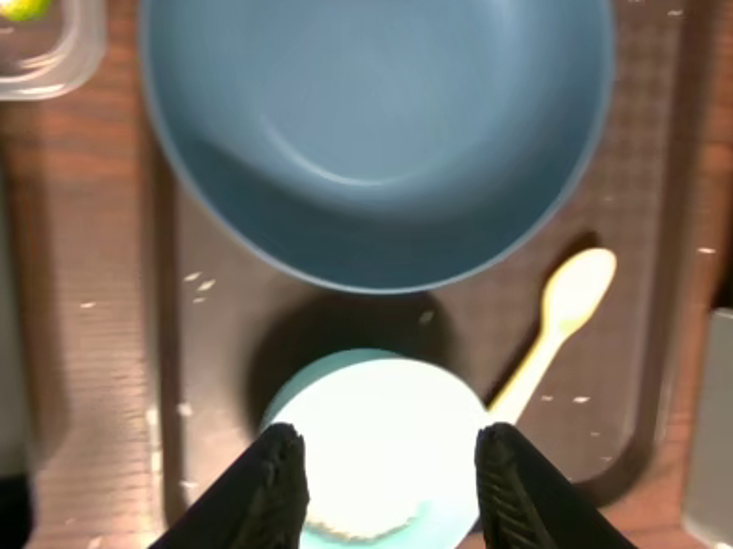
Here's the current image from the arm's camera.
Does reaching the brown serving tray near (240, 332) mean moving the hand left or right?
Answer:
left
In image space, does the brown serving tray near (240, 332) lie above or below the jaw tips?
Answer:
above
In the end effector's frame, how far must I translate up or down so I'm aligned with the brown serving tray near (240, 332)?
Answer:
100 mm down
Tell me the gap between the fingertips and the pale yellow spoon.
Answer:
~267 mm
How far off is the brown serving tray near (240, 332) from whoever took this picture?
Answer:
~297 mm
